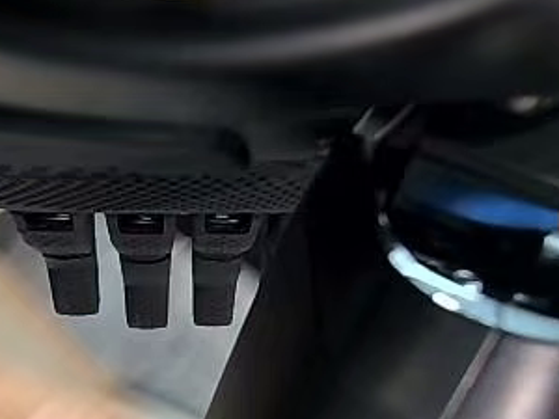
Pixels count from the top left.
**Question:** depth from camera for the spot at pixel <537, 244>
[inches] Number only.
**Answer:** 2.6

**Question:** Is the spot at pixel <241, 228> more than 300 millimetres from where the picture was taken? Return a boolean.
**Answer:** false

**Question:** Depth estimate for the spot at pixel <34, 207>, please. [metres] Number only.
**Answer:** 0.098

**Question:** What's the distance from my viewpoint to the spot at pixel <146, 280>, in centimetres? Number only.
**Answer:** 18.0

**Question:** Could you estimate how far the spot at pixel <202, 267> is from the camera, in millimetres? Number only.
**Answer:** 170

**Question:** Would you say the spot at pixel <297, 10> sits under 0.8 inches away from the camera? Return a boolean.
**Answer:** false

